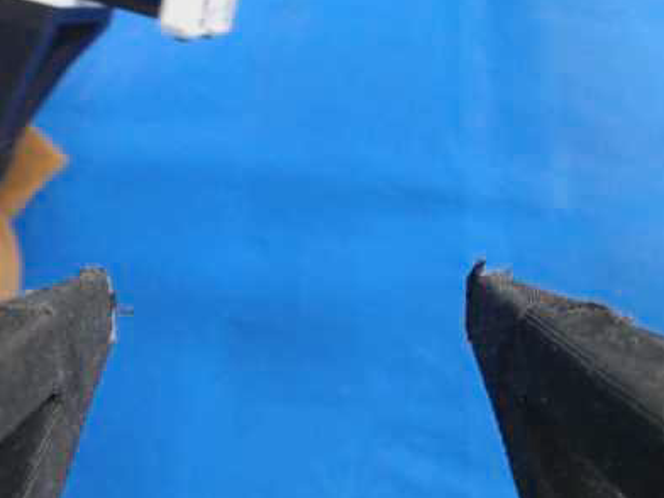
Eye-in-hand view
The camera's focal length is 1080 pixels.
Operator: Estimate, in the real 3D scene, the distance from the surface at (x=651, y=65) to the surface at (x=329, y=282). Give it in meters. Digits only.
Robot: 0.171
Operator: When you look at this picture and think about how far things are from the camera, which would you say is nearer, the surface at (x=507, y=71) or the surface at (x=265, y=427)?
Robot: surface at (x=265, y=427)
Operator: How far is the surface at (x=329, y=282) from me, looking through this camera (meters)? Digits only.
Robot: 0.364
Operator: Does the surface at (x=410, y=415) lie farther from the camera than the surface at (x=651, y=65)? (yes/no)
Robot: no
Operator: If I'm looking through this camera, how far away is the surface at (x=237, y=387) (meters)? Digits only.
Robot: 0.339
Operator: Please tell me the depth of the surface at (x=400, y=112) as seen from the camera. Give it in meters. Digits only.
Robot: 0.409
